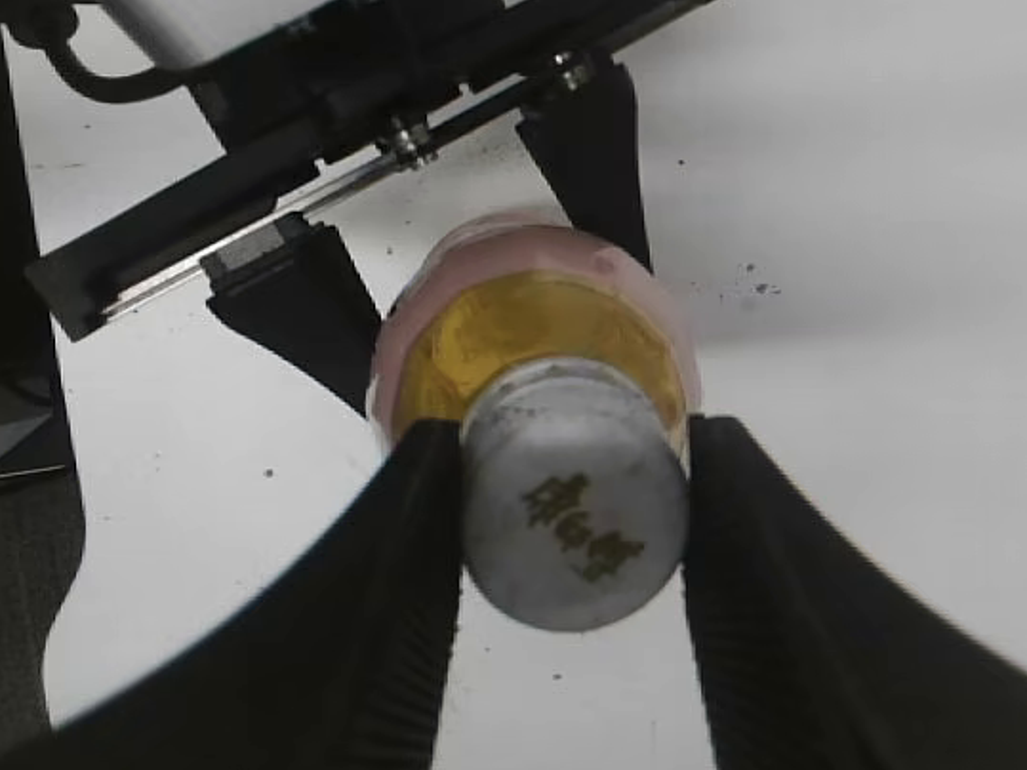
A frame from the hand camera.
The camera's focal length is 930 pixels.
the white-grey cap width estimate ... 0.025 meters
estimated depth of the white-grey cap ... 0.103 meters
